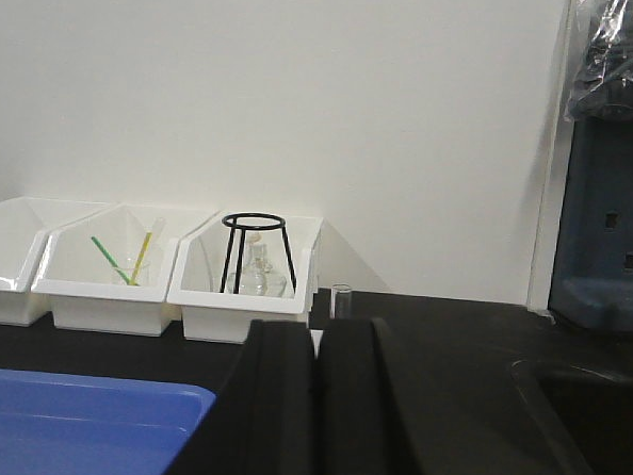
What is the distance between the camera and pixel <274, 108>?
[A] 151.2 centimetres [B] 38.1 centimetres [C] 75.9 centimetres
Answer: C
Please estimate how far pixel <120, 114> lies from pixel <555, 21>.
[A] 62.0 centimetres [B] 104.1 centimetres [C] 36.9 centimetres
Answer: A
From where this photo was taken, how far away is pixel <558, 0>?
[A] 69.3 centimetres [B] 121.3 centimetres [C] 39.6 centimetres [D] 22.7 centimetres
Answer: A
I need to know if pixel <597, 178> is closer than 40 centimetres to the camera.
[A] Yes [B] No
Answer: B
From the viewpoint of this shot, is pixel <80, 244> under 30 centimetres away?
[A] Yes [B] No
Answer: B
For this image, determine the depth of pixel <555, 21>.
[A] 17.4 centimetres [B] 70.0 centimetres [C] 34.9 centimetres
Answer: B
Is pixel <188, 41> less than 30 centimetres away from where the picture was taken?
[A] Yes [B] No
Answer: B
how far away is pixel <120, 114> from the camera in this shot
[A] 131.0 centimetres [B] 46.4 centimetres [C] 78.0 centimetres [D] 27.6 centimetres
Answer: C
